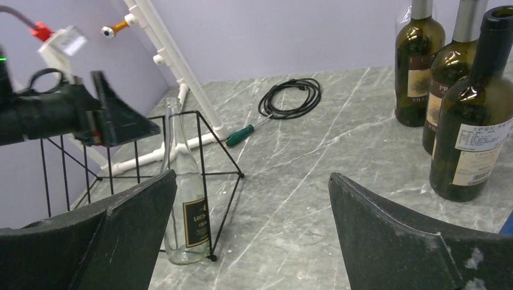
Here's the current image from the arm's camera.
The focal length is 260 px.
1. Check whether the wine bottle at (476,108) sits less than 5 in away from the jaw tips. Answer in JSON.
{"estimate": false}
